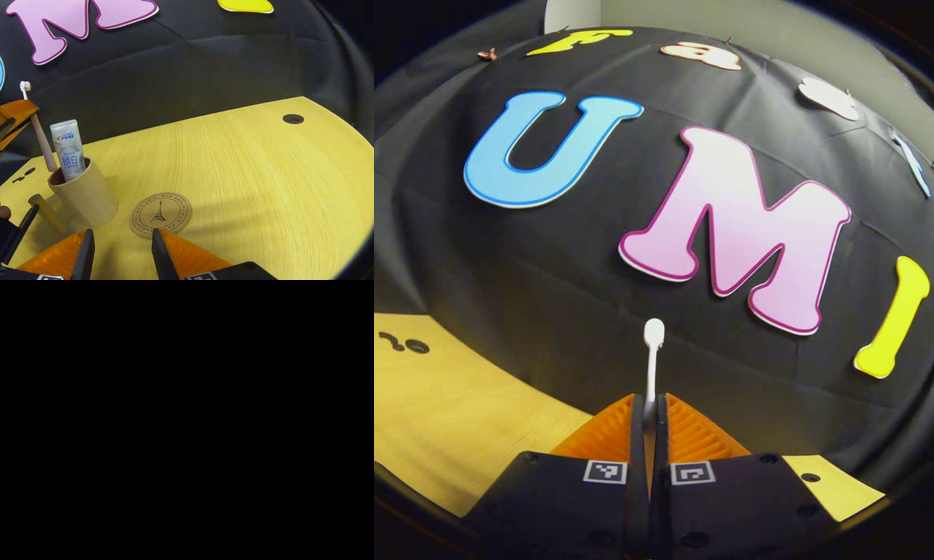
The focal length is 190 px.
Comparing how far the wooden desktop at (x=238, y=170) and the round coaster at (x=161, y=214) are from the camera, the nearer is the round coaster.
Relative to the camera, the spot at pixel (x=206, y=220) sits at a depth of 20 cm.
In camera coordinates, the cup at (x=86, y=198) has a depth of 20 cm.
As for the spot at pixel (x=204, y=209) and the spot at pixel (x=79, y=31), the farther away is the spot at pixel (x=79, y=31).
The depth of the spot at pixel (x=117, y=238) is 19 cm.
